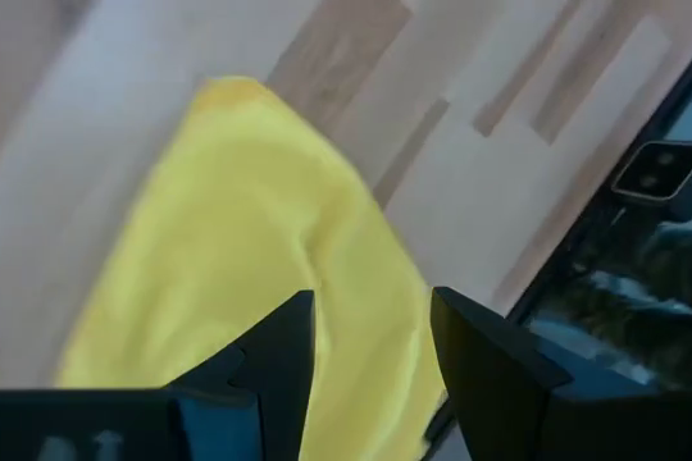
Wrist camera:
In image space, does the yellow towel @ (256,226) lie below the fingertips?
No
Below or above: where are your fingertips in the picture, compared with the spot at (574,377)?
Above
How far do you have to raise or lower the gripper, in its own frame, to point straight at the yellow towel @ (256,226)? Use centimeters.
2.1 down
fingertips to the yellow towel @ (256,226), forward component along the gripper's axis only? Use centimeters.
12.9
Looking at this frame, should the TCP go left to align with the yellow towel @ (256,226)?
Yes
